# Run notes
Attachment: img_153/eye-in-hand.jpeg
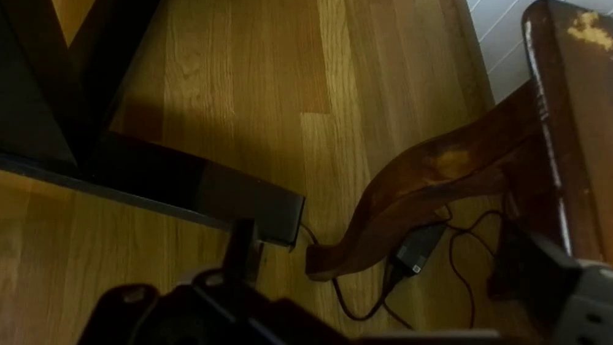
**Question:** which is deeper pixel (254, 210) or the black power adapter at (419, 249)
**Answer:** Looks like the black power adapter at (419, 249).

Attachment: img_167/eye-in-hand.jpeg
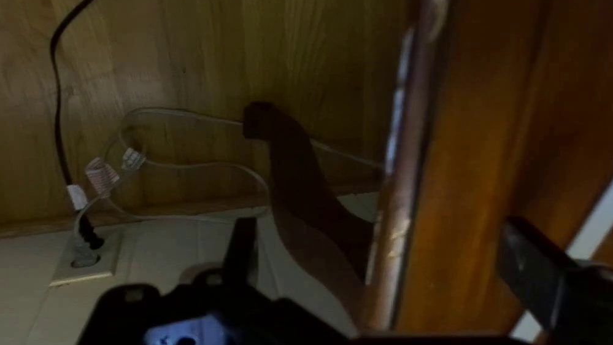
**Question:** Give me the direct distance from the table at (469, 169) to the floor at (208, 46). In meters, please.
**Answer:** The distance is about 0.490 metres.

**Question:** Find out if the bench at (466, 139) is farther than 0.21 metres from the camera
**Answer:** no

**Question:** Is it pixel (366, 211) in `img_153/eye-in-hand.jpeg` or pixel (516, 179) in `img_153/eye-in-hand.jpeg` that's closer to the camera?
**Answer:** Pixel (516, 179) in `img_153/eye-in-hand.jpeg` is the nearer one.

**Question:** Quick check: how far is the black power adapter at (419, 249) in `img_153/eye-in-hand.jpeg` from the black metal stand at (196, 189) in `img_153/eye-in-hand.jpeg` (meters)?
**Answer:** The distance is about 0.375 metres.

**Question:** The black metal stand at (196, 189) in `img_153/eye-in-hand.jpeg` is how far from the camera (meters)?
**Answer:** Around 0.536 metres.

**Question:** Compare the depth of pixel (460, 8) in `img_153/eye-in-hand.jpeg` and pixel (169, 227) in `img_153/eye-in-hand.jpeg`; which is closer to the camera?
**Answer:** It's pixel (169, 227) in `img_153/eye-in-hand.jpeg`.

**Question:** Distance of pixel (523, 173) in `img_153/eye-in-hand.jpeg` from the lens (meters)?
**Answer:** 0.264 metres or so.

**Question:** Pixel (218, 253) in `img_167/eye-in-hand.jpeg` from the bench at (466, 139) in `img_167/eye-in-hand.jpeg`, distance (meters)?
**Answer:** 0.447 metres

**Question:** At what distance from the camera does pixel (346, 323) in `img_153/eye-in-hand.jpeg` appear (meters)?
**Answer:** It's 0.667 metres away.

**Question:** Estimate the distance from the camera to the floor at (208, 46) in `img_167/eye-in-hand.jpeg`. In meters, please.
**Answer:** Roughly 0.580 metres.

